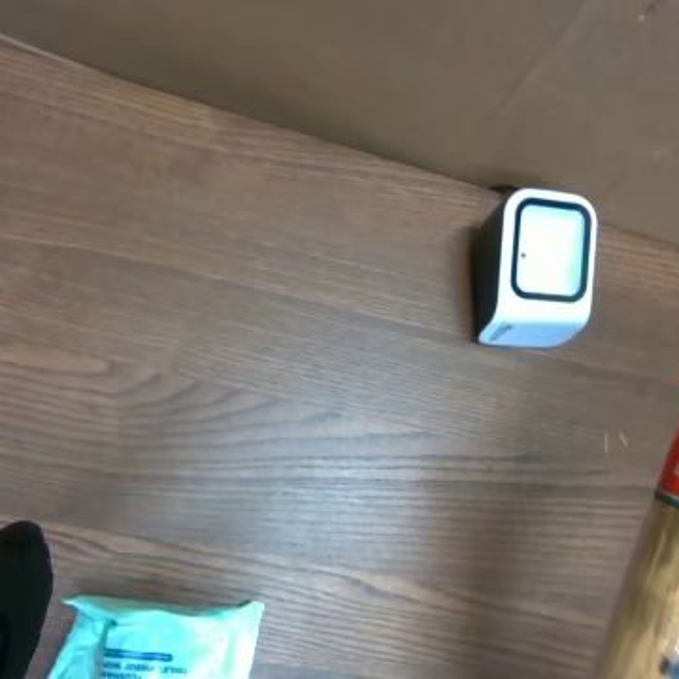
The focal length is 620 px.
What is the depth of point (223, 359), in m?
0.500
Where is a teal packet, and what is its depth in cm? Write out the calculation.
Location: (136, 640)
Edge pixels: (68, 637), (257, 637)
Size in pixels = 257 − 68 = 189 px
Real size ≈ 12.5 cm
Distance from the camera = focal length × real size / size in pixels = 620 × 12.5 / 189 = 41.0 cm
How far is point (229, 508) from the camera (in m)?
0.467
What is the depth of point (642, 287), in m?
0.635
